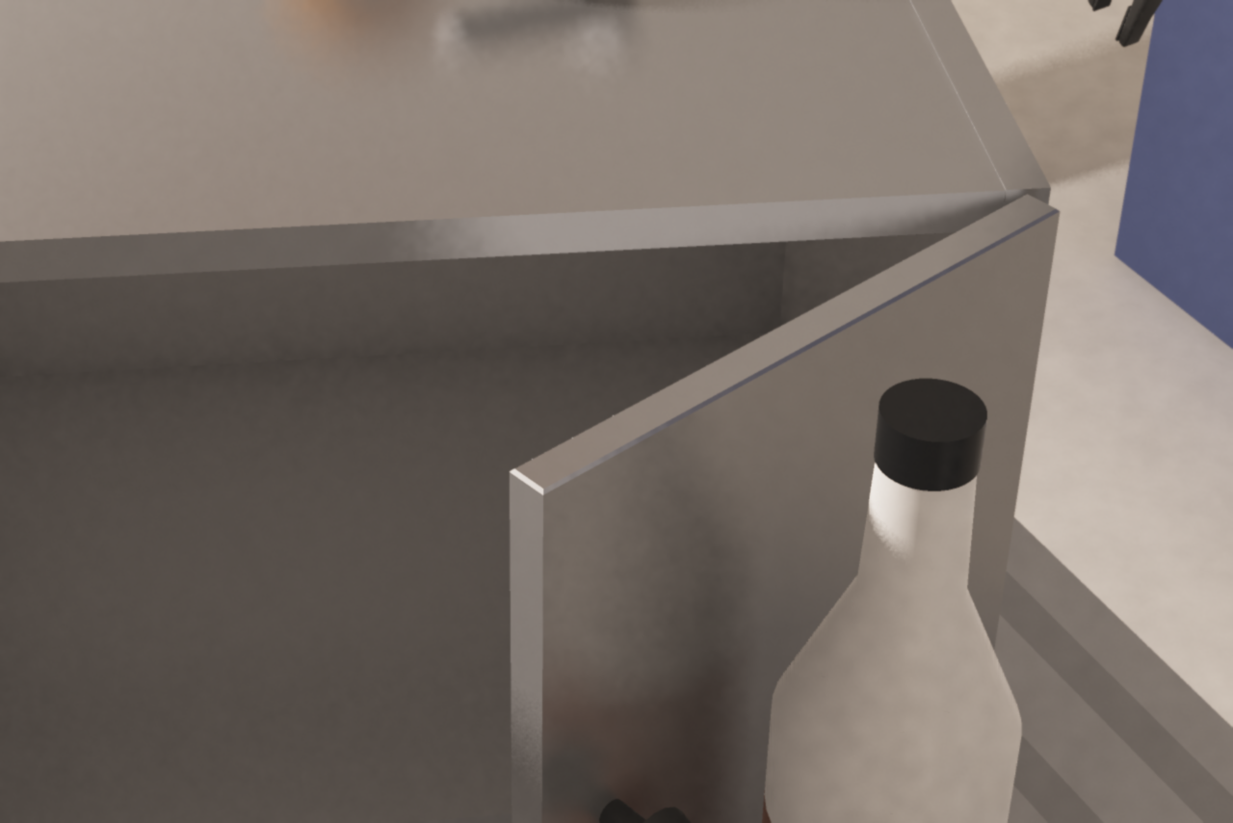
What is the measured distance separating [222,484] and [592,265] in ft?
0.687

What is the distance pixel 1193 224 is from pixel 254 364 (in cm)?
144.2

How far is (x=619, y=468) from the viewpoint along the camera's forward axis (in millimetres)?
680

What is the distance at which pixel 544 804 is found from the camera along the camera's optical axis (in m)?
0.731

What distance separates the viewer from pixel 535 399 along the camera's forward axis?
3.793 ft

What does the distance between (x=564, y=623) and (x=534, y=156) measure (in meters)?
0.184

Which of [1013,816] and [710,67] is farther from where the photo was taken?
[1013,816]

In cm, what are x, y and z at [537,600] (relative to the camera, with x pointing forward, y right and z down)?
(68.5, -2.3, 5.4)

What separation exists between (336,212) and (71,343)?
419 mm

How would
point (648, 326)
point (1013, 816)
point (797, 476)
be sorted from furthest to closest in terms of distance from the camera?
point (648, 326) > point (1013, 816) > point (797, 476)

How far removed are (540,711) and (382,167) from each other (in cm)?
19.9

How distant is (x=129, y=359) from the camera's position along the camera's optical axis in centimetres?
116.6

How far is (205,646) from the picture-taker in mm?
1009

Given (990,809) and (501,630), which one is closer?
(990,809)

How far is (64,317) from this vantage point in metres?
1.147

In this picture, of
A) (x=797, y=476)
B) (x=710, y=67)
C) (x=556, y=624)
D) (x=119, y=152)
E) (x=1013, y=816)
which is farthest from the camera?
(x=1013, y=816)

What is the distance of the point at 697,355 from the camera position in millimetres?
1189

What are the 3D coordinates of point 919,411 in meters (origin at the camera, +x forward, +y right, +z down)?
(0.667, 0.084, 0.000)

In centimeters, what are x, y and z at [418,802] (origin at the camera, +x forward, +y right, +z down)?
(93.9, -7.7, 15.2)

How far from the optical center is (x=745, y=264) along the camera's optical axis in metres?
1.180

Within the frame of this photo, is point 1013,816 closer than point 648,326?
Yes

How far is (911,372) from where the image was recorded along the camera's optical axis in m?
0.767

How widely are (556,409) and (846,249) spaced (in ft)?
0.594
